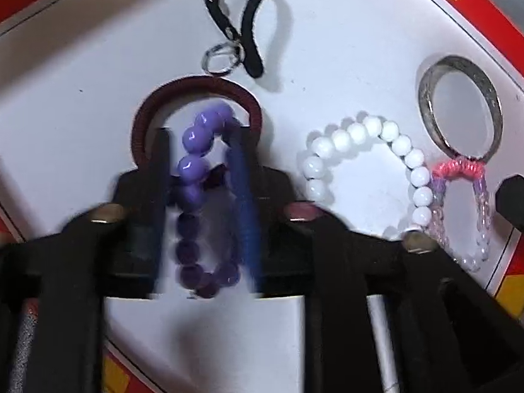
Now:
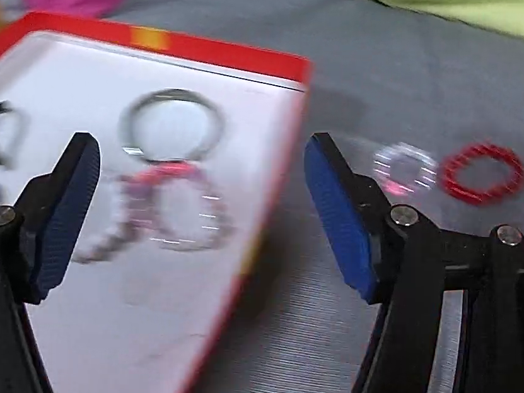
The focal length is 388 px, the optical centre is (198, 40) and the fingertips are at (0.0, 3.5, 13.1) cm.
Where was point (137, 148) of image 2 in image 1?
[436, 125]
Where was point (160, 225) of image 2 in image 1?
[445, 233]
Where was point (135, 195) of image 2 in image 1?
[434, 190]
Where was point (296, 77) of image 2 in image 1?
out of view
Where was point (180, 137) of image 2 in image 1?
[467, 127]
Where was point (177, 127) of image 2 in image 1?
[462, 111]
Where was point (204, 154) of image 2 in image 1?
[486, 161]
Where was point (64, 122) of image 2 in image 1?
[336, 40]
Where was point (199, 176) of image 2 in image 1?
[483, 185]
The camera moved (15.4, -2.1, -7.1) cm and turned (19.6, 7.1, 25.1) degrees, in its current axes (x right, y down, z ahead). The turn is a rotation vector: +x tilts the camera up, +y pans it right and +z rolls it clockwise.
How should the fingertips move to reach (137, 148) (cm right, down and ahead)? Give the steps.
Same point in image 1: (436, 125)
Lens distortion: too large to triangulate
Depth ≈ 23.7 cm
Right of the camera ≈ -3.9 cm
Down from the camera ≈ 6.9 cm
Offset = (right, down, depth) − fingertips = (-3.9, 6.9, 23.7) − (0.0, 3.5, 13.1) = (-3.9, 3.4, 10.6) cm
Between the fingers? no
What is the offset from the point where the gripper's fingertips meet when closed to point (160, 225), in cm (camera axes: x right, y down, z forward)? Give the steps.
Same point in image 1: (445, 233)
Lens distortion: too large to triangulate
Depth ≈ 19.1 cm
Right of the camera ≈ -2.0 cm
Down from the camera ≈ 10.0 cm
Offset = (right, down, depth) − fingertips = (-2.0, 10.0, 19.1) − (0.0, 3.5, 13.1) = (-2.0, 6.5, 6.0) cm
Between the fingers? no
